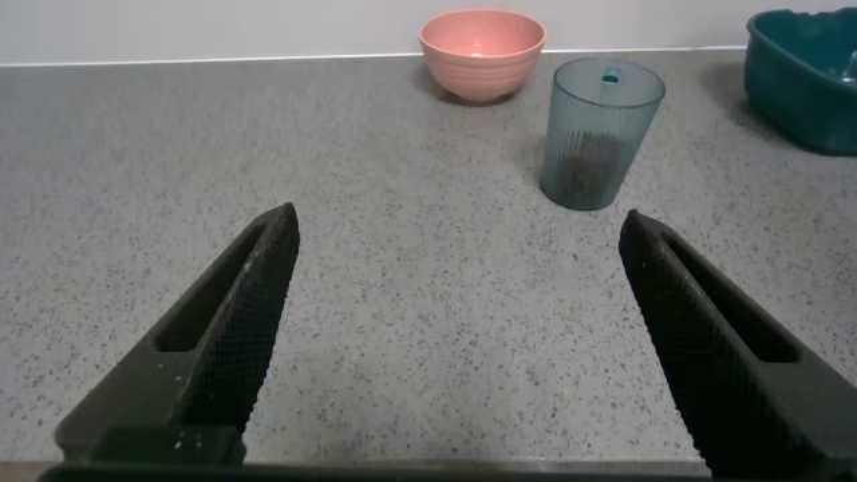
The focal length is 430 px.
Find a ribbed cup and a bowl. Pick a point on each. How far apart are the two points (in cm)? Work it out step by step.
Ribbed cup: at (608, 93), depth: about 38.3 cm
Bowl: at (484, 44), depth: about 56.8 cm
Offset across the image: about 15.1 cm
Depth offset = 56.8 - 38.3 = 18.5 cm
Distance = sqrt(offset across the image^2 + depth offset^2) = sqrt(15.1^2 + 18.5^2) = 23.9 cm
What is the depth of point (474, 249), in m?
0.36
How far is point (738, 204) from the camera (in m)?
0.39
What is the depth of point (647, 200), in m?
0.40
